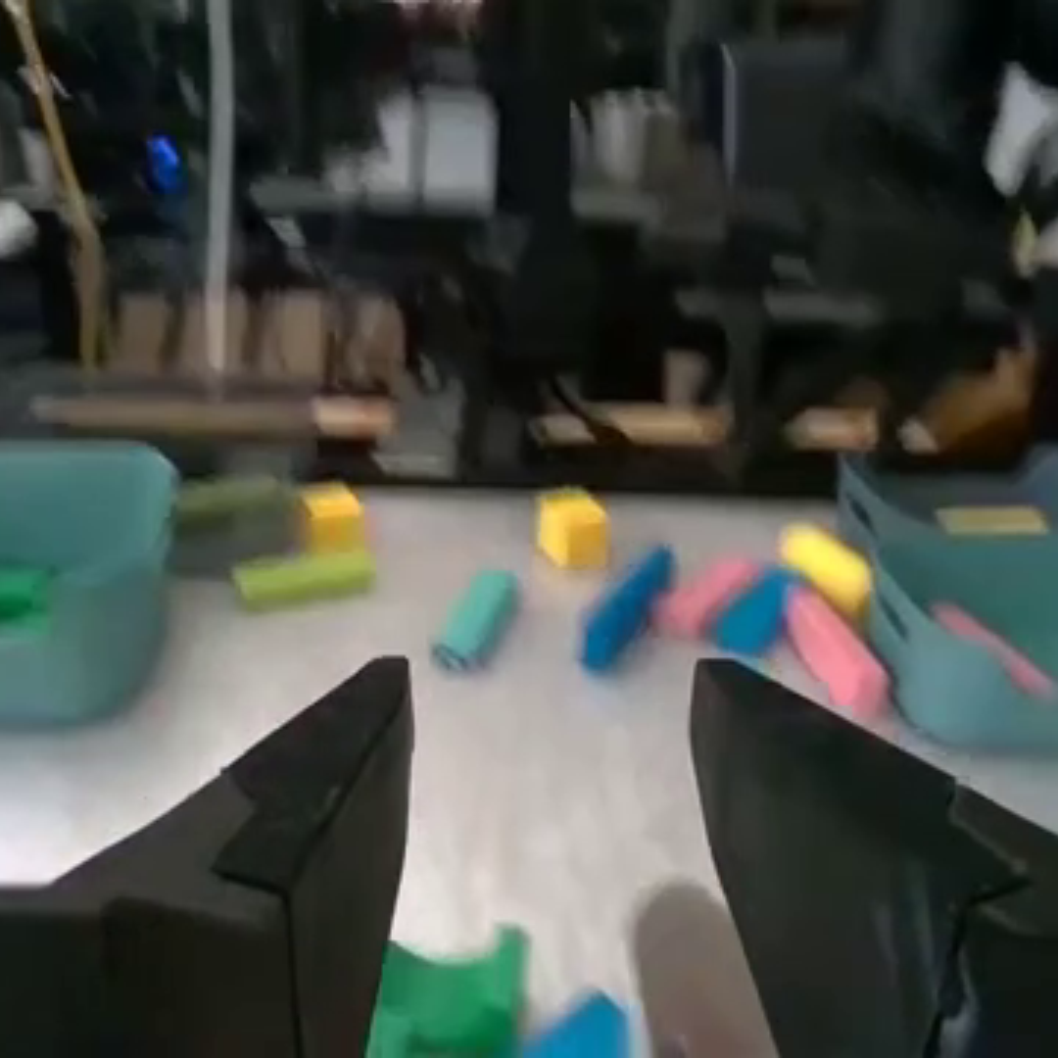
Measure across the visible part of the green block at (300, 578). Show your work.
Physical span: about 7.3 cm
Endpoints: (235, 590), (371, 566)
Span in pixels = sqrt((371 - 235)^2 + (590 - 566)^2) = 138 px
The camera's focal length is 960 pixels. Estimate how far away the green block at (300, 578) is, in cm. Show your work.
Distance = focal length * physical span / span in pixels = 960 * 7.3 / 138 = 50.8 cm
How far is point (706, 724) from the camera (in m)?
0.10
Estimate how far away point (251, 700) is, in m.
0.44
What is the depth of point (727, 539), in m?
0.57
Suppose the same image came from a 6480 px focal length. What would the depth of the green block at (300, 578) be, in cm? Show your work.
Distance = focal length * physical span / span in pixels = 6480 * 7.3 / 138 = 342.8 cm
